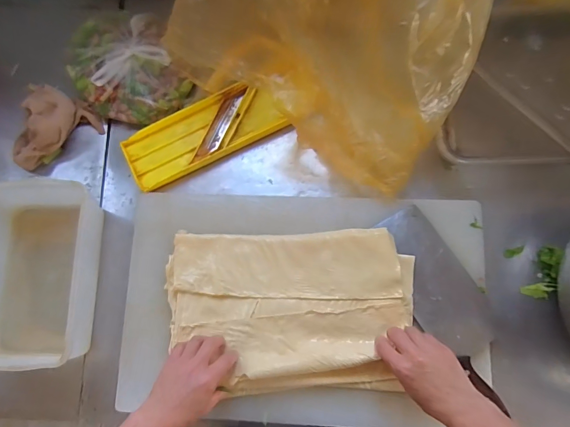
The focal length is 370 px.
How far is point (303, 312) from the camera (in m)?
0.525
